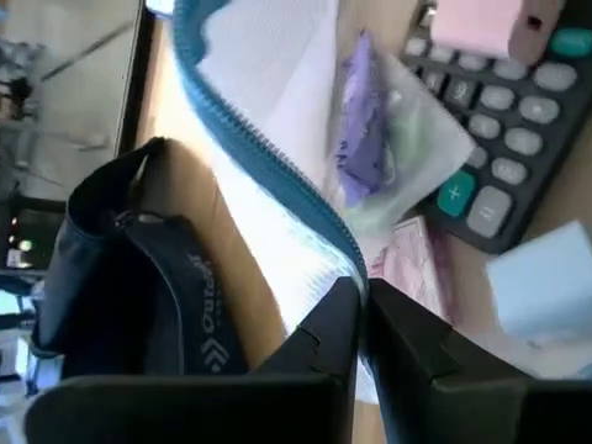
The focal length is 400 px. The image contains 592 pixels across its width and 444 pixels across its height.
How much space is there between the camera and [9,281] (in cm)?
289.4

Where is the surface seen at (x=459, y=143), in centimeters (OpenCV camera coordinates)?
(8.8, -4.2, 20.9)

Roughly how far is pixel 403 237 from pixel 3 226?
3.352 m

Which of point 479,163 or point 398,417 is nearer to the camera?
point 398,417

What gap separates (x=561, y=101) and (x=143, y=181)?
19.80 inches

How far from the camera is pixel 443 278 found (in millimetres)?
225

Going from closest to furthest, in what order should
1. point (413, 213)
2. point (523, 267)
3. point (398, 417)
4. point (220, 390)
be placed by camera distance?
point (220, 390), point (398, 417), point (523, 267), point (413, 213)

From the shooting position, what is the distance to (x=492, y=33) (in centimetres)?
17.9

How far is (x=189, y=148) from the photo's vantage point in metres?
0.474

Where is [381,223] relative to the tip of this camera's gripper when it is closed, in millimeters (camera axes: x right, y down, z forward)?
(34, -19, 128)

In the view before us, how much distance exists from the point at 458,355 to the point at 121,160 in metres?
0.530

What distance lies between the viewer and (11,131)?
11.041 feet

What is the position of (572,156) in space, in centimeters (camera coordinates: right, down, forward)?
(13.5, -3.2, 18.5)

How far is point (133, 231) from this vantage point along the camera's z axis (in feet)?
1.234

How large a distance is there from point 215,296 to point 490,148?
25.4 cm

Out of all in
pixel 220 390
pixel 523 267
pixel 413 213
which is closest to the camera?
pixel 220 390

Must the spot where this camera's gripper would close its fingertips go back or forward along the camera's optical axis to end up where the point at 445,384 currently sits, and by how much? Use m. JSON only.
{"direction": "back", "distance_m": 0.055}

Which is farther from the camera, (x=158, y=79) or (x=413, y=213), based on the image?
(x=158, y=79)

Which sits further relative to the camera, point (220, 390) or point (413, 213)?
point (413, 213)

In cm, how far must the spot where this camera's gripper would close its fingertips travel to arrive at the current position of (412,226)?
13.3

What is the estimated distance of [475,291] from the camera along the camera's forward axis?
0.699 feet

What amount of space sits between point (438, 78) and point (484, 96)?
0.103 ft

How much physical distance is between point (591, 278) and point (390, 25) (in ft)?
0.689

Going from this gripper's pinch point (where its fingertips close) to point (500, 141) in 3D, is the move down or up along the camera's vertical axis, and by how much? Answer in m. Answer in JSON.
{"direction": "up", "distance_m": 0.061}

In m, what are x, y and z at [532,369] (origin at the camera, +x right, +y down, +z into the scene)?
(0.117, 0.073, 0.188)

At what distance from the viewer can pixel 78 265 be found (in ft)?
1.300

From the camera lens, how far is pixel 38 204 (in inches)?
119.99
